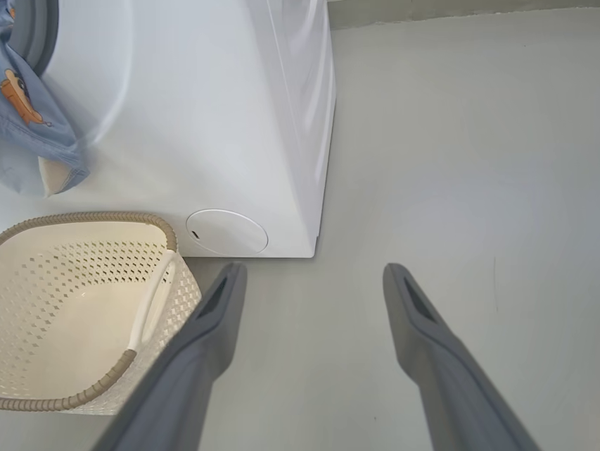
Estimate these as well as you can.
I'd like the distance from the camera to the point at (163, 389). Roughly is fine. Use a full sentence. The camera's distance to the point at (163, 389) comes out to 6 centimeters.
From the camera, how far is the point at (224, 75)? Roughly is fine. Use a full sentence. Looking through the camera, the point at (224, 75) is about 27 centimeters away.
Estimate the distance from the camera to the point at (242, 379). Roughly is fine. Use a full sentence. Seen from the camera, the point at (242, 379) lies at a depth of 42 centimeters.
Which is nearer to the camera, would you say: the point at (183, 294) or the point at (294, 246)? Use a full sentence. Looking at the point at (183, 294) and the point at (294, 246), the camera sits closer to the point at (183, 294).
What distance separates the point at (245, 404) from the camera? Roughly is fine. Use a full sentence. From the lens, the point at (245, 404) is about 40 centimeters away.
